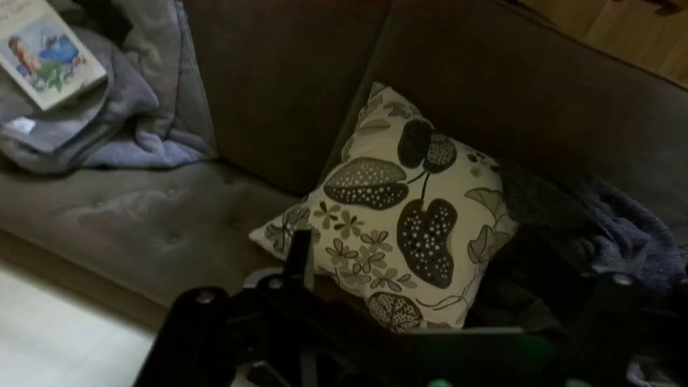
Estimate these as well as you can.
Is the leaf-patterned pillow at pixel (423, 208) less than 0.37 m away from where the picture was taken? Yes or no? no
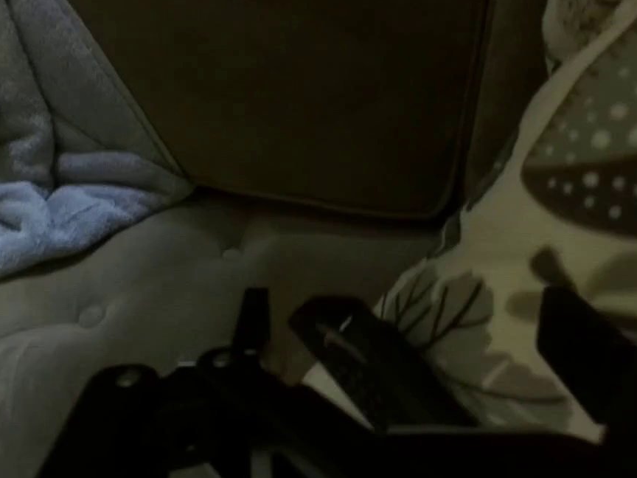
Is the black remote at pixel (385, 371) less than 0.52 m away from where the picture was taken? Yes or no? yes
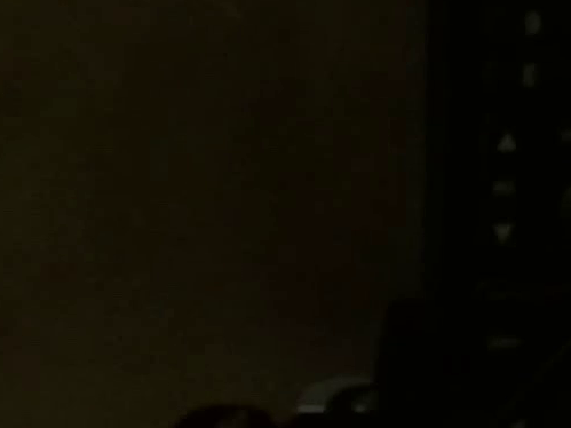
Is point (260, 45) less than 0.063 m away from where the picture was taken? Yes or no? no
